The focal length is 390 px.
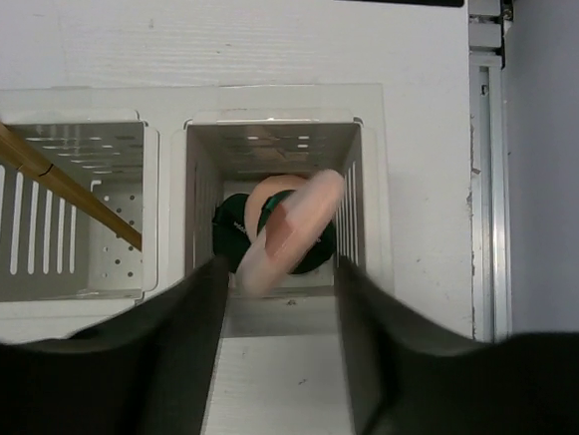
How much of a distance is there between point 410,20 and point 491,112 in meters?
0.104

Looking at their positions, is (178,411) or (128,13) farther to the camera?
(128,13)

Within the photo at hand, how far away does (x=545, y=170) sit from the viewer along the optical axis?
0.300m

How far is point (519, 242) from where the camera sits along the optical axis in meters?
0.315

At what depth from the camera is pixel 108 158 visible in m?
0.218

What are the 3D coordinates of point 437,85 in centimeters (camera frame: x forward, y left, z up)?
(30.8, -11.9, 10.5)

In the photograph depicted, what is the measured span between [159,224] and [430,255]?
20.7 cm

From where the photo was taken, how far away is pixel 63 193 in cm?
18.9

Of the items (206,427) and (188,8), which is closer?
(206,427)

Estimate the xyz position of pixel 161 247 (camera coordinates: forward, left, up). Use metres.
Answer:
(0.160, 0.052, -0.012)

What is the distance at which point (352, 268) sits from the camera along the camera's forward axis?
0.414 ft

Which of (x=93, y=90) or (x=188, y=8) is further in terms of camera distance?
(x=188, y=8)

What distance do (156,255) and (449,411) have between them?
0.134m

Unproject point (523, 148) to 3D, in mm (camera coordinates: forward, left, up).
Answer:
(324, -198, 59)

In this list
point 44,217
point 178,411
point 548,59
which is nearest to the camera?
point 178,411

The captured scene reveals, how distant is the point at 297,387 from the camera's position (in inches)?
11.00

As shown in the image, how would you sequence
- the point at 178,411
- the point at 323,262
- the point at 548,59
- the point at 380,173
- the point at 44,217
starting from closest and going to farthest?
the point at 178,411
the point at 380,173
the point at 44,217
the point at 323,262
the point at 548,59

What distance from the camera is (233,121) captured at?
0.168m

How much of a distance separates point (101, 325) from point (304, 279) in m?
0.197

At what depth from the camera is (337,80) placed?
307 millimetres

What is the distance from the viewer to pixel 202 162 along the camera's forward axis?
0.636 ft

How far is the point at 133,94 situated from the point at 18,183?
7.9 centimetres

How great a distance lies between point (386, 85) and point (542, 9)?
0.149m
